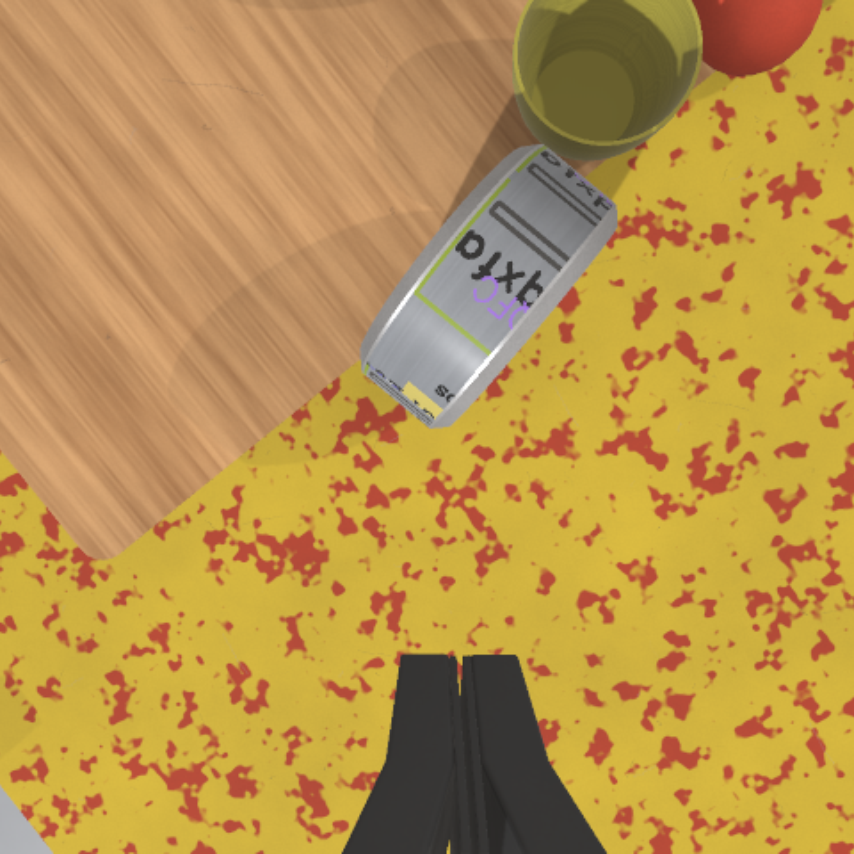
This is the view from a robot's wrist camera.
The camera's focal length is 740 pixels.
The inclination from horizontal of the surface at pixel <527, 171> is 39 deg.
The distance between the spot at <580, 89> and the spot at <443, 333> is 126 mm.
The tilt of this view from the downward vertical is 4 deg.
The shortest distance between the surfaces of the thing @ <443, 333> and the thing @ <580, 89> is 7 mm.
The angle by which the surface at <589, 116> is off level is 0 deg.
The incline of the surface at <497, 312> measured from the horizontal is 10 deg.
